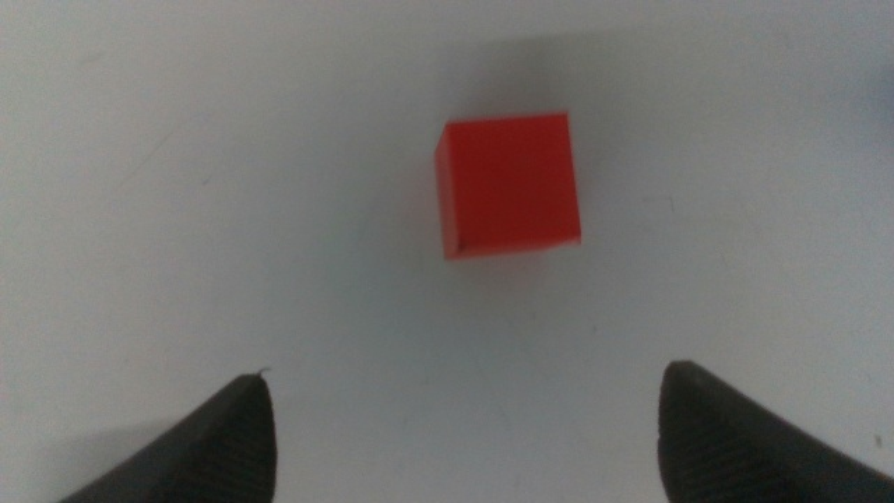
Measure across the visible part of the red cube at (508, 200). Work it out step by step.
Actual size ≈ 5.2 cm
Endpoints: (501, 119), (513, 251)
Size in pixels = √((513 − 501)² + (251 − 119)²) = 133 px
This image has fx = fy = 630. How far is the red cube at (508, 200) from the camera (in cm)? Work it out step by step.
Distance = focal length × actual size / size in pixels = 630 × 5.2 / 133 = 24.6 cm
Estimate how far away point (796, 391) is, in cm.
30.7
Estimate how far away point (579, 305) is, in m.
0.299
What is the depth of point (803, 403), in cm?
30.7
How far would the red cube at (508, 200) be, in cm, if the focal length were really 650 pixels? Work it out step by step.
Distance = focal length × actual size / size in pixels = 650 × 5.2 / 133 = 25.4 cm
